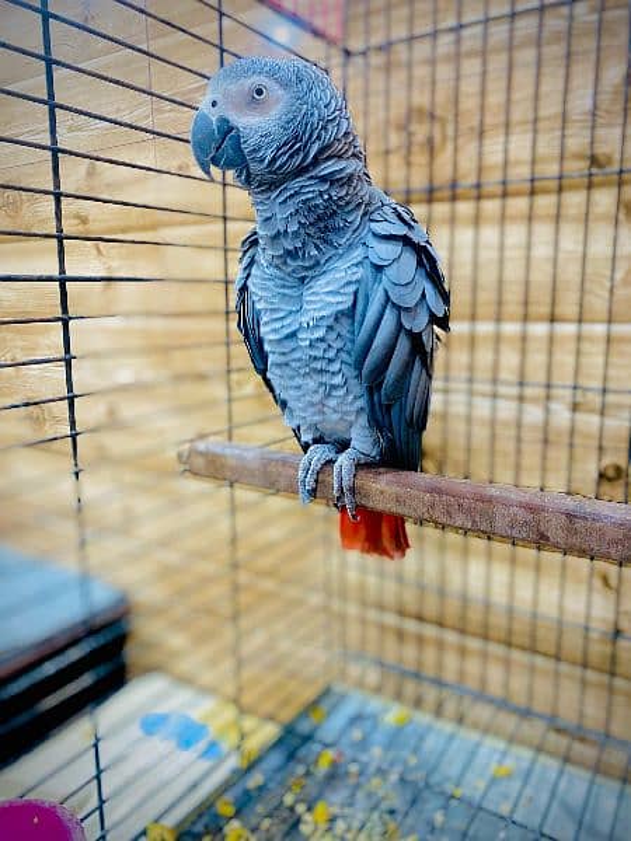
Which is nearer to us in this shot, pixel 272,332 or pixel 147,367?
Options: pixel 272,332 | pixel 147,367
pixel 272,332
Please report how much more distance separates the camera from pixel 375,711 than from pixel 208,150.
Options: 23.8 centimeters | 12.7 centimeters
23.8 centimeters
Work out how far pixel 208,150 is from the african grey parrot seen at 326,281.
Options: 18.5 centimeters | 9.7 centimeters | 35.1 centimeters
9.7 centimeters
